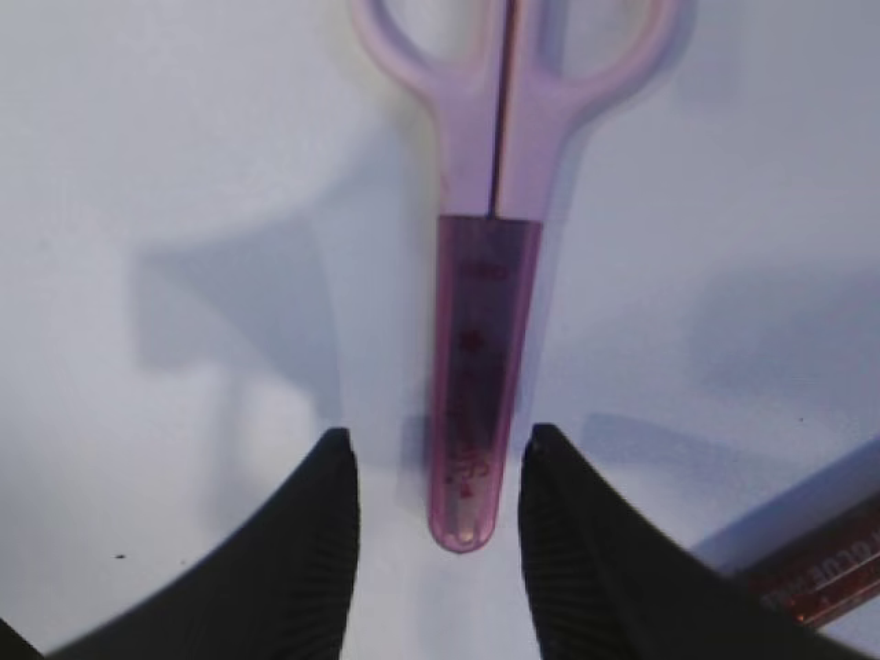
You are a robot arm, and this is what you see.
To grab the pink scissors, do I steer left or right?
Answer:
Right.
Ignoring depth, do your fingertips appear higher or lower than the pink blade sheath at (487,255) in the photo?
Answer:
Lower.
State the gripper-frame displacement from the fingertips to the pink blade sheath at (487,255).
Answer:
0.009 meters to the right, 0.032 meters up, 0.011 meters forward.
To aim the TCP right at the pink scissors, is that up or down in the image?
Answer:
Up.
